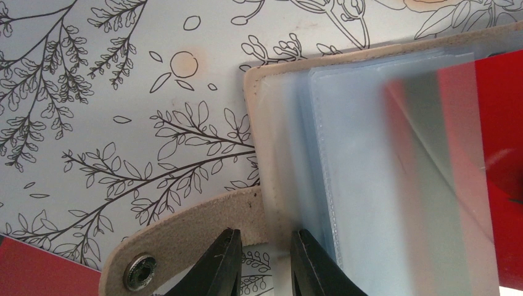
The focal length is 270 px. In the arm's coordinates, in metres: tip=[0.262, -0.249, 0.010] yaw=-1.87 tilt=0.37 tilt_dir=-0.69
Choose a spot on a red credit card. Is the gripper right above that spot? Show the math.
Red credit card: at (39, 274)
Where the gripper would land: (266, 240)
Gap right in the picture ≈ -0.078 m
Gap up in the picture ≈ -0.007 m
Picture right, in the arm's axes = (cos(yaw), sin(yaw)) = (cos(-1.87), sin(-1.87)) = (-0.295, -0.956)
Picture up, in the arm's axes = (-sin(yaw), cos(yaw)) = (0.956, -0.295)
Move = gap right × picture right + gap up × picture up = -0.078 × (-0.295, -0.956) + (-0.007) × (0.956, -0.295) = (0.016, 0.077) m
Target = tip + move = (0.262, -0.249) + (0.016, 0.077) = (0.278, -0.172) m
Length of the move = √(0.016² + 0.077²) = 0.079 m
Lined up (within 0.02 m)? 0.079 ≥ 0.02, so no
